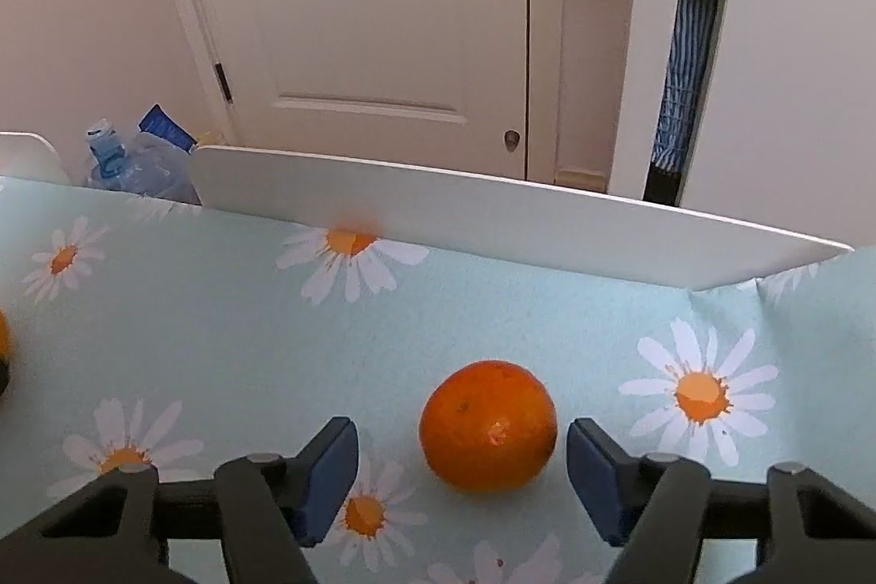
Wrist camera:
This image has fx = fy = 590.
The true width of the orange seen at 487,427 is 1.5 inches.
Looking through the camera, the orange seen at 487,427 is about 6.1 inches away.
